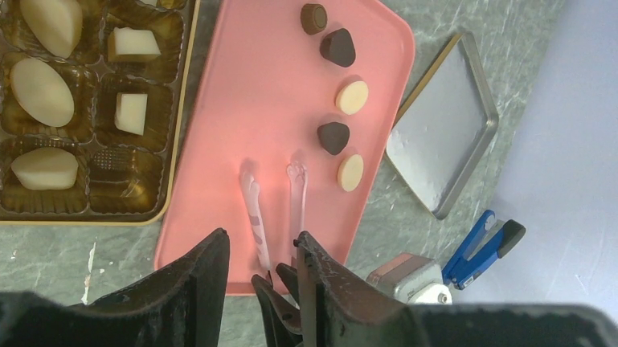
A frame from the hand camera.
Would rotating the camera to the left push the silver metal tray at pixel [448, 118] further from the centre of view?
yes
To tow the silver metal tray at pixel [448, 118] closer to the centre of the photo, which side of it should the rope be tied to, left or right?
left
